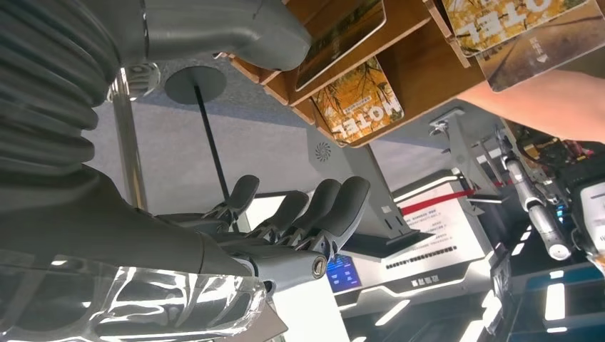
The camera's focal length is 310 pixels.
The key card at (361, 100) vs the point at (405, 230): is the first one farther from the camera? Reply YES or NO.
NO.
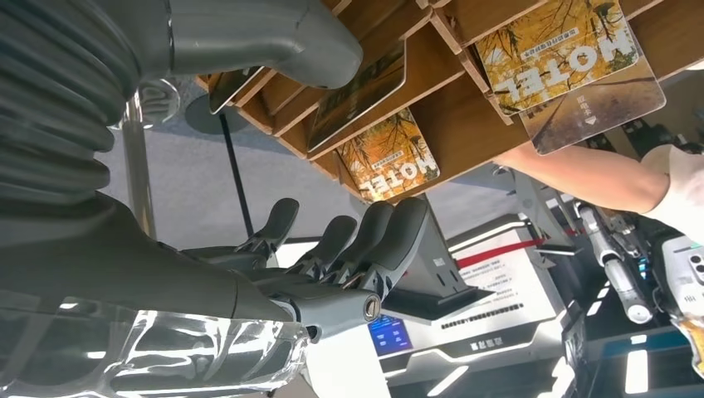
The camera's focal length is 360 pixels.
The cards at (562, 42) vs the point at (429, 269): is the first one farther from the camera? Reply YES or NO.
NO.
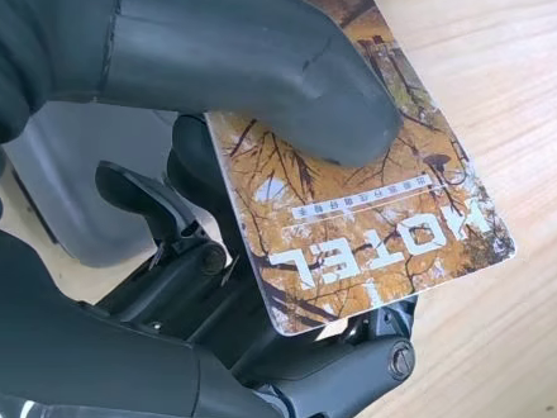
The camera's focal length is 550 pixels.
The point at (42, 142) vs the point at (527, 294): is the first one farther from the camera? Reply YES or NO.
NO.
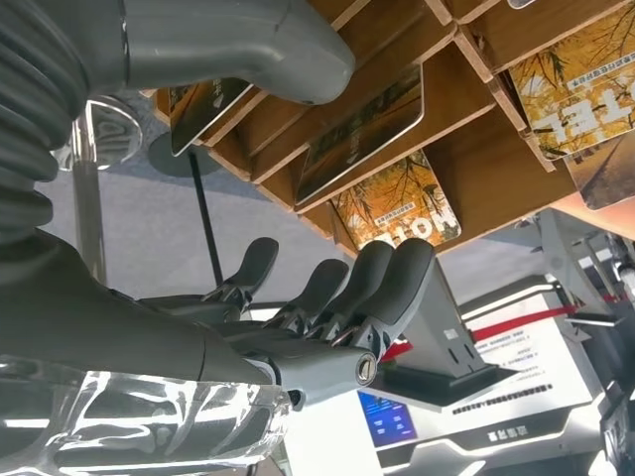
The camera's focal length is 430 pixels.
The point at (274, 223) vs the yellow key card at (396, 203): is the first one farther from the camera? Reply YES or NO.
YES.
